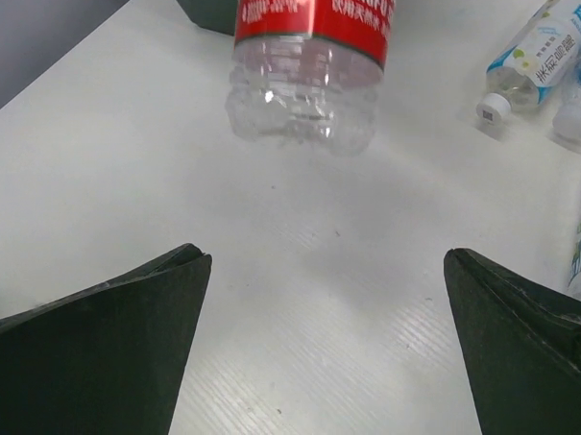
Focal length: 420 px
Prompt: After mirroring the image left-to-right, is the white cap at (495, 106) on the right or left side?
Response: left

Prompt: If the gripper slid straight sideways into the bottle at (525, 72), which side of the bottle at (525, 72), as the camera sees it, would take the hit, right or left?
Response: left

